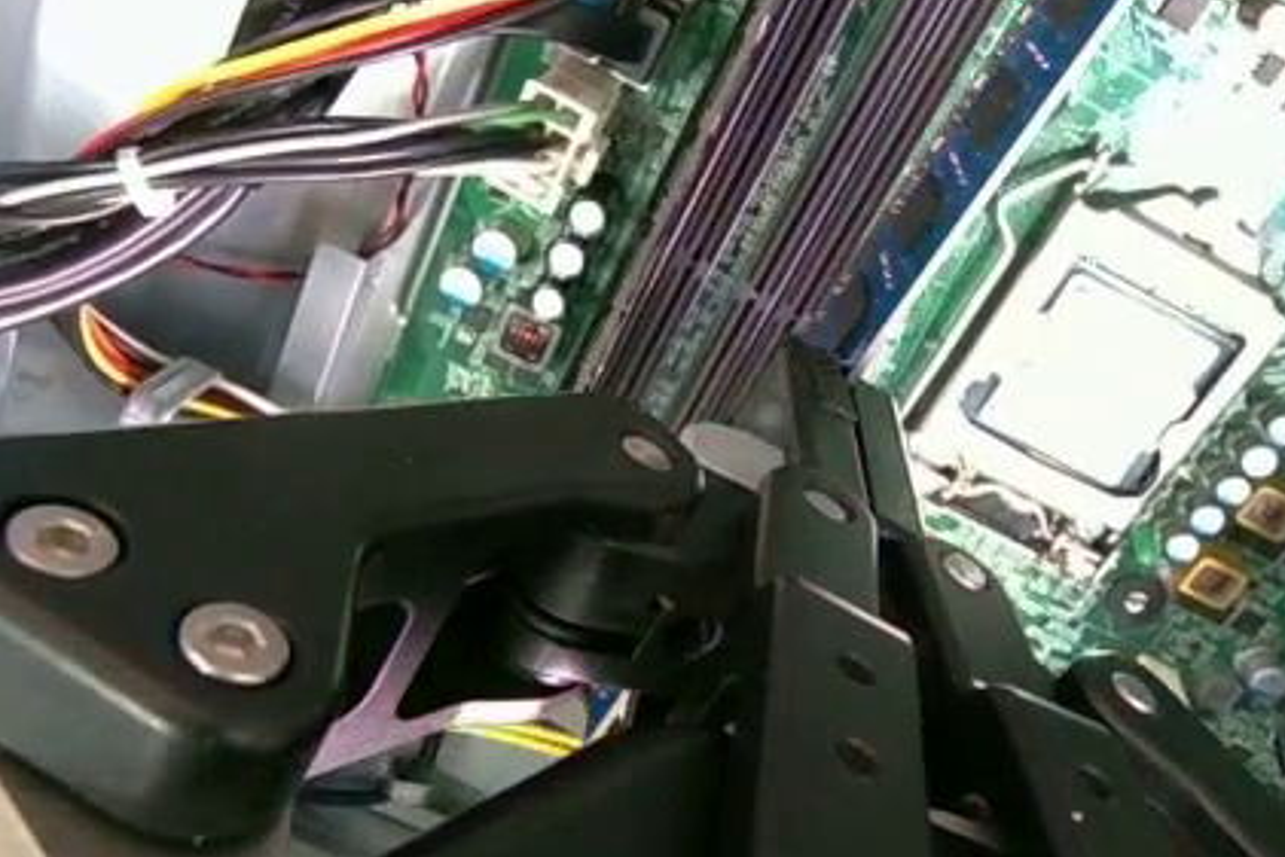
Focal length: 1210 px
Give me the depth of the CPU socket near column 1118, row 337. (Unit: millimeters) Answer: About 215 millimeters.
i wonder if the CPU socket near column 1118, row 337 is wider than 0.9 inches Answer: yes
